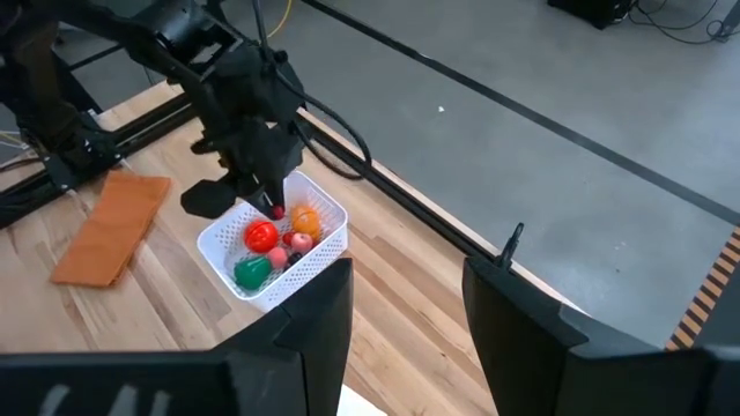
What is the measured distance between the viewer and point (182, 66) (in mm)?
367

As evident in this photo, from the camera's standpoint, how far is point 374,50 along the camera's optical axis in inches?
96.76

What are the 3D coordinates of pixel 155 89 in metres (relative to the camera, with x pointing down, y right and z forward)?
(-0.289, -0.535, 0.896)

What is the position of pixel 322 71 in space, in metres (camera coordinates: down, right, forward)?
(-0.872, -0.351, 2.358)

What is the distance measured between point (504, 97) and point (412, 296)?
73.93 inches

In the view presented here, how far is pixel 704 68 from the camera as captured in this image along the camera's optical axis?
2.207 meters

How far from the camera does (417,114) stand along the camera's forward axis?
2087 millimetres

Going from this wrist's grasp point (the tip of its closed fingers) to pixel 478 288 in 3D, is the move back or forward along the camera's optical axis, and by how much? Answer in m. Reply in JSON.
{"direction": "back", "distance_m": 0.018}

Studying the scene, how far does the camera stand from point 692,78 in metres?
2.167

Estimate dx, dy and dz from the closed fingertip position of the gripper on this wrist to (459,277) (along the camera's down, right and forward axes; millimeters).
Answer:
(89, 117, 478)

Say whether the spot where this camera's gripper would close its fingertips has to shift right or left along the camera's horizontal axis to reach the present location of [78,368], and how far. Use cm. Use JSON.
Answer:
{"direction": "left", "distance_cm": 3.9}

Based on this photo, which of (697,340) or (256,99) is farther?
(697,340)

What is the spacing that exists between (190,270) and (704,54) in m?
3.026

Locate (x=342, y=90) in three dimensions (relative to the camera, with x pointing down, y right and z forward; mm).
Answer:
(-710, -209, 2241)

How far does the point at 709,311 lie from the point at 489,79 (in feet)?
5.074

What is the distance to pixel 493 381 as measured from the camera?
86 mm

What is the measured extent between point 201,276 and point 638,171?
6.480 ft

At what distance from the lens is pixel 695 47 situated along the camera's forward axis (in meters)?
2.321

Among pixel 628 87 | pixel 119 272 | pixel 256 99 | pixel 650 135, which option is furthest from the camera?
pixel 628 87

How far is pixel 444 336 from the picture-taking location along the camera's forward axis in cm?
53.8

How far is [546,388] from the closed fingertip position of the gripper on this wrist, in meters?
0.051

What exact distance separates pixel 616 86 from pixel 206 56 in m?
2.424

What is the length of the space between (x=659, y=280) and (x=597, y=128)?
861 millimetres

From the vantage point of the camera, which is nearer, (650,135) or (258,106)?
(258,106)

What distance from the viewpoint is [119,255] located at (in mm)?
630

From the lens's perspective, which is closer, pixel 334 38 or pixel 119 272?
pixel 119 272

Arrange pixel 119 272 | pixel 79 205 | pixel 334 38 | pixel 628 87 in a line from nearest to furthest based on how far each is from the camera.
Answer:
pixel 119 272 → pixel 79 205 → pixel 628 87 → pixel 334 38
